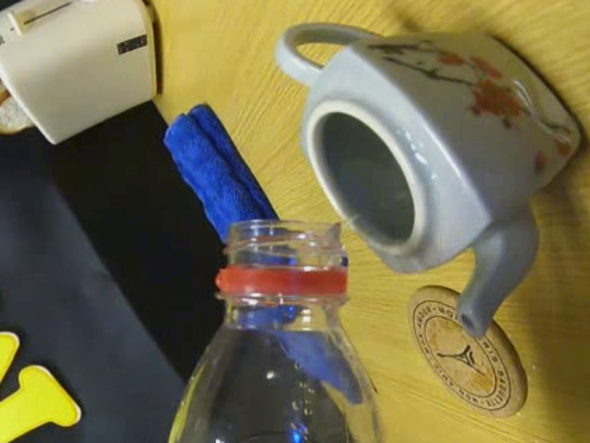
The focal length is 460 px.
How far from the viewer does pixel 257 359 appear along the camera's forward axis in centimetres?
8.9

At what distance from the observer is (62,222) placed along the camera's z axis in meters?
0.506

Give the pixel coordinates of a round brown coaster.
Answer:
[465,352]

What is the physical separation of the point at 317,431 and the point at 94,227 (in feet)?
1.662

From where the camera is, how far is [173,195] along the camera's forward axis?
551 mm

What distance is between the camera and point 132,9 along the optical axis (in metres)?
0.350

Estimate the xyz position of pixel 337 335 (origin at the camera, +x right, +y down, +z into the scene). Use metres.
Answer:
(0.010, 0.029, 0.096)

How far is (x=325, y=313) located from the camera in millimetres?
96

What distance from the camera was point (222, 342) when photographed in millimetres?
94

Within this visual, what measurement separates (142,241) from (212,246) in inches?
3.51

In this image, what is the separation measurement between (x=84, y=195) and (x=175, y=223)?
125 mm

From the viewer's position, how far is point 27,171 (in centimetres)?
49.4

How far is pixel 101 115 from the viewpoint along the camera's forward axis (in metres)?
0.469

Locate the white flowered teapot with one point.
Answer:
(430, 156)

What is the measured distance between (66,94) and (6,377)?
422 millimetres

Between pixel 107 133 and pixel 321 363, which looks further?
pixel 107 133

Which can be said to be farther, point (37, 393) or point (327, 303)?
point (37, 393)

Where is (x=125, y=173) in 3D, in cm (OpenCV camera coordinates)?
(-21.2, -7.7, 53.4)
